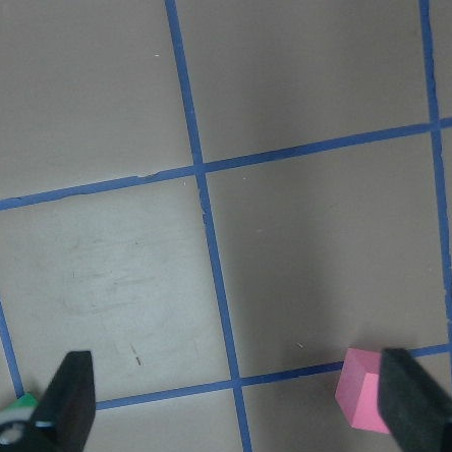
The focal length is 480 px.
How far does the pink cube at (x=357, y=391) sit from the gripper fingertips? My estimate: 350 mm.
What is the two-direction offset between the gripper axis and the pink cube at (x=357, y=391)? It's 134 mm to the right and 165 mm down.
